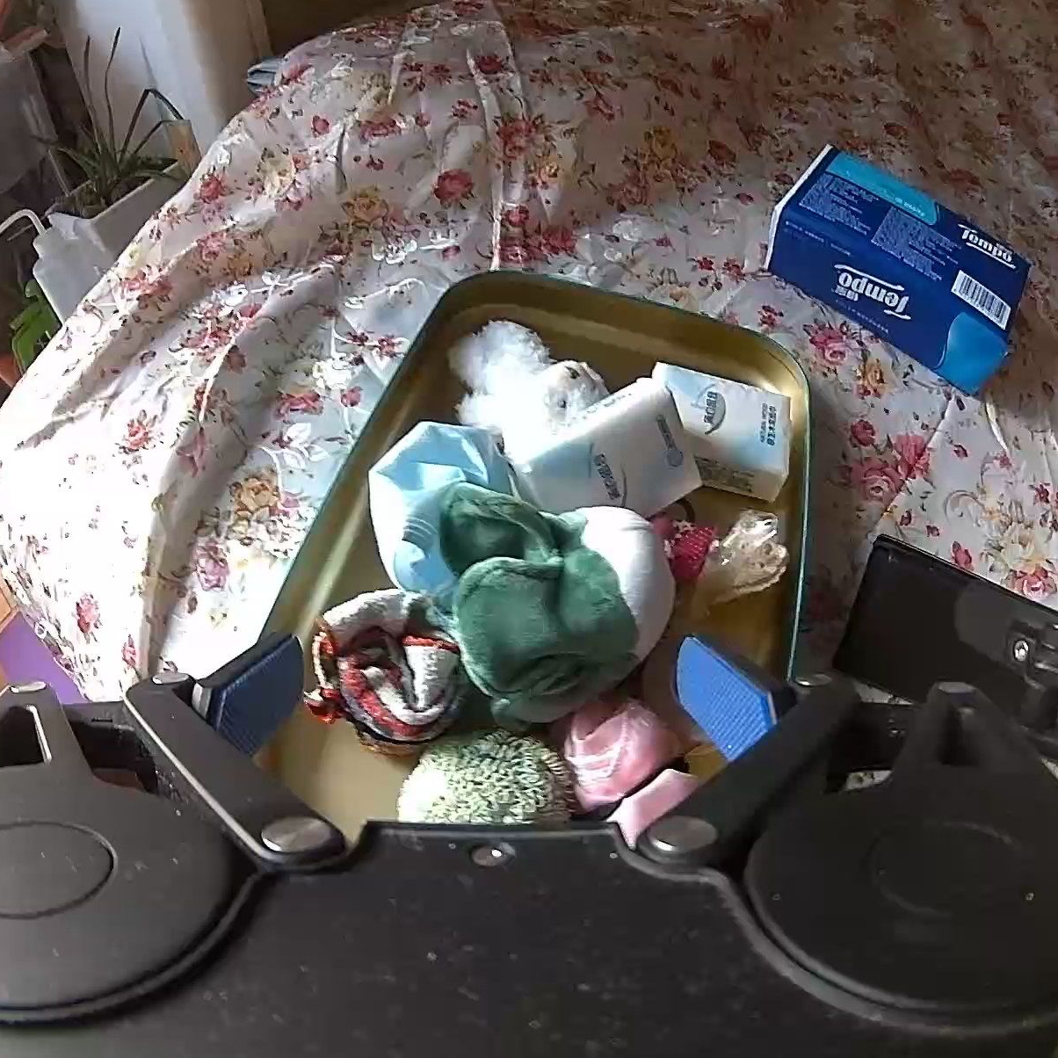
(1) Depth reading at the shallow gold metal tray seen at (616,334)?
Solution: The camera sees the shallow gold metal tray seen at (616,334) at a depth of 35.0cm.
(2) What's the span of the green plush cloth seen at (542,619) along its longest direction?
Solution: Along its longest axis, the green plush cloth seen at (542,619) measures 7.9cm.
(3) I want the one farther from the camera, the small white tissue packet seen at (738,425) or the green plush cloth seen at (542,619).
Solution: In terms of distance to the camera, between the small white tissue packet seen at (738,425) and the green plush cloth seen at (542,619) the larger belongs to the small white tissue packet.
